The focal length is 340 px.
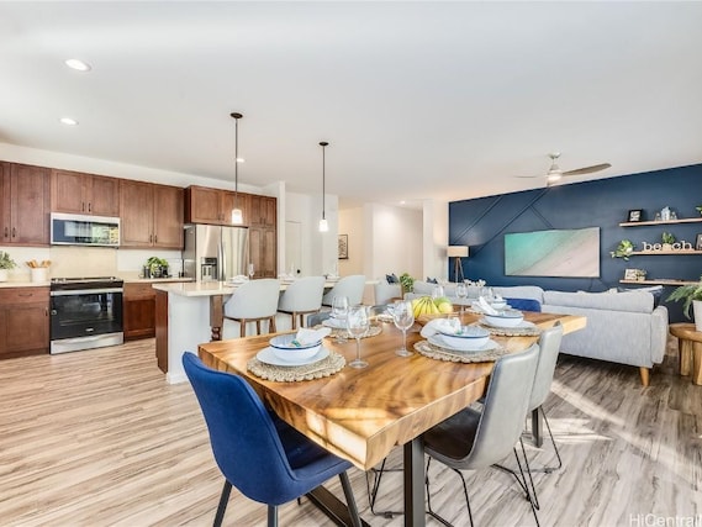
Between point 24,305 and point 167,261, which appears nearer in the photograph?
point 24,305

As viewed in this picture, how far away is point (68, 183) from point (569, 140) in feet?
19.5

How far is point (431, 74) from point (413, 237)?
22.9ft

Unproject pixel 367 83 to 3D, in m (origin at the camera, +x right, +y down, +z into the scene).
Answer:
(0.12, -1.38, 2.63)

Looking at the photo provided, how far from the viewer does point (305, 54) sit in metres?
2.24

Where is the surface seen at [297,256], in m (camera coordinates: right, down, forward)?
(-1.06, -0.15, 6.69)

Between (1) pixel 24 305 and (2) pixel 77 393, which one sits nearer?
(2) pixel 77 393

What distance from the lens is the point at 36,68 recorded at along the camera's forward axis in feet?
7.62

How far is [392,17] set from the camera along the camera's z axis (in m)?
1.93

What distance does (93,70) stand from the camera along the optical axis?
2.36m

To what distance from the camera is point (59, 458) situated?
1856mm

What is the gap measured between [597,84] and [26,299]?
589 cm

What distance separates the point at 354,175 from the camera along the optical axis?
5.41 meters

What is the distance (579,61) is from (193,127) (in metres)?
3.31

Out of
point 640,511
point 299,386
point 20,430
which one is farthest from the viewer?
point 20,430

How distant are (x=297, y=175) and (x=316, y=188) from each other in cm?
86

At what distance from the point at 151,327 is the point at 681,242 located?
7.79 m

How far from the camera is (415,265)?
372 inches

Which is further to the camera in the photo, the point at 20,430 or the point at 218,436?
the point at 20,430

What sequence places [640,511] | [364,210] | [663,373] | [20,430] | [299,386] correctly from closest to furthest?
[299,386] → [640,511] → [20,430] → [663,373] → [364,210]

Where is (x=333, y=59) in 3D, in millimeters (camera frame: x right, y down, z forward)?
(-122, -1377, 2305)

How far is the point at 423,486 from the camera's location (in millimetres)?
1075

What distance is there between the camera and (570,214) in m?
6.38
